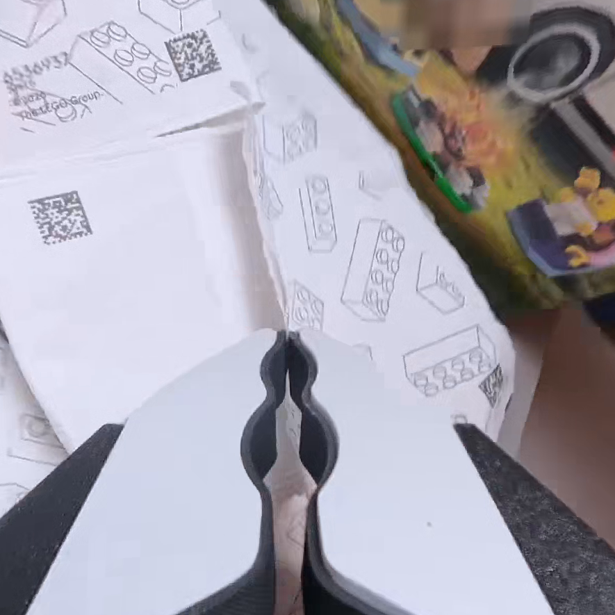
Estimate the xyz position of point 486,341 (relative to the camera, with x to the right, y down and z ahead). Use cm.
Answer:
(5.8, 1.3, 18.5)

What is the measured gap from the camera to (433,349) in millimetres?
177

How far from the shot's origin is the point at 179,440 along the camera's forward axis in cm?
9.0

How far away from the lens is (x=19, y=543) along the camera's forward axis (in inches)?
2.76

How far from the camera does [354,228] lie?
171 mm

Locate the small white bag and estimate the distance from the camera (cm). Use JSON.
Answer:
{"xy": [123, 260], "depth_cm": 14.4}

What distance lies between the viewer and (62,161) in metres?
0.142

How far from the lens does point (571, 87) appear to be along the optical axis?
140 millimetres

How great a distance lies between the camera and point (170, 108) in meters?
0.154

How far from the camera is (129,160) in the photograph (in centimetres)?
14.7

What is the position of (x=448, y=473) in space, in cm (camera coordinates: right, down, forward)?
(2.1, 2.6, 8.4)
